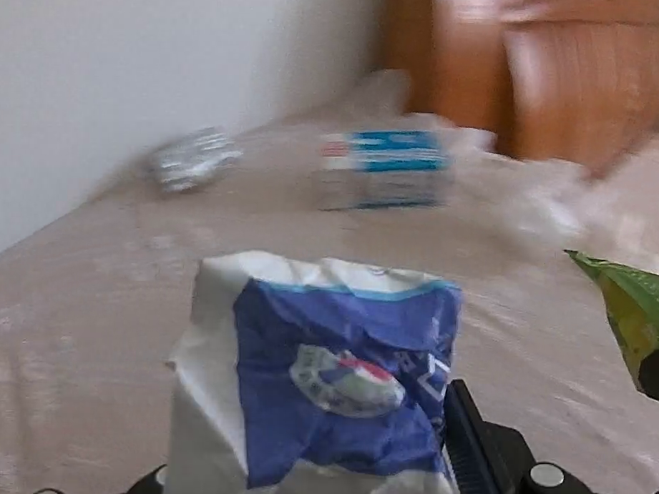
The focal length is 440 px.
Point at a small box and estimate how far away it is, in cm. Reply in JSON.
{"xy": [366, 166], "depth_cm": 35.2}
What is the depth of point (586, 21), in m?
0.60
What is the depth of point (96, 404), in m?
0.24
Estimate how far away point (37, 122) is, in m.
0.30
